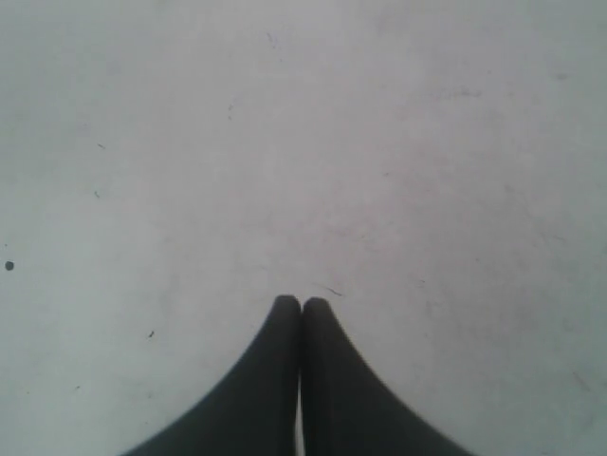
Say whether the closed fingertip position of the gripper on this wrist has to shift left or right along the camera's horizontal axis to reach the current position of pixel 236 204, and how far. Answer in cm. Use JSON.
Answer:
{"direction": "left", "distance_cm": 2.8}

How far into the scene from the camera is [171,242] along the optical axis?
203mm

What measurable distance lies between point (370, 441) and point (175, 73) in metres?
0.19

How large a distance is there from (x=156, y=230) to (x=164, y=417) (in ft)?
0.25

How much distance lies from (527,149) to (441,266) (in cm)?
5.8

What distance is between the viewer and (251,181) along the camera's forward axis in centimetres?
20.2

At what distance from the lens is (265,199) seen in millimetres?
200

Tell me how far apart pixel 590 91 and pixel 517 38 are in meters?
0.04

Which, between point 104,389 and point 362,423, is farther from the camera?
point 104,389

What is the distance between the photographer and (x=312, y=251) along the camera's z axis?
0.20 m

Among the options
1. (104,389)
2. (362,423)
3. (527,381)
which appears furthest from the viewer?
(104,389)

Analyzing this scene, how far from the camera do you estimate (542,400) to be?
175mm

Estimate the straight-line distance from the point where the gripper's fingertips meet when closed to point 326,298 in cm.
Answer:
7.2

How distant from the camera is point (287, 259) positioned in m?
0.20

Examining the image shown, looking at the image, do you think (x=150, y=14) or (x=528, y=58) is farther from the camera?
(x=150, y=14)

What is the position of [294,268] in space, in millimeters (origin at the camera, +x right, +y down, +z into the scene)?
(-3, 25, 195)

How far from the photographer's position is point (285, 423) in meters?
0.07

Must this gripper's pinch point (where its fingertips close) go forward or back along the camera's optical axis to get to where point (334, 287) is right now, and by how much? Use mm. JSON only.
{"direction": "forward", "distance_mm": 71}

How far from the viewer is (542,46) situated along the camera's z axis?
0.635ft

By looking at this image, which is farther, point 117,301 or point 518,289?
point 117,301

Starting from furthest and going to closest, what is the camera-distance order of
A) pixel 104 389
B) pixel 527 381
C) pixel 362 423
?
1. pixel 104 389
2. pixel 527 381
3. pixel 362 423

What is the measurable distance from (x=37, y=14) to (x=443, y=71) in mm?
194

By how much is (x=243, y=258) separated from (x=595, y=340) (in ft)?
0.46

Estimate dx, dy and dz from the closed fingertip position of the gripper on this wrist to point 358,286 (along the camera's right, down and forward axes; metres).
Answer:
(0.023, 0.000, 0.070)

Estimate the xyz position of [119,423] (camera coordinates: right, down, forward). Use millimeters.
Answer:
(-76, 89, 195)

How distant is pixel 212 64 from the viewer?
21.3cm

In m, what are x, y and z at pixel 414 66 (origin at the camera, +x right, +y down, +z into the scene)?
(0.048, -0.060, 0.200)
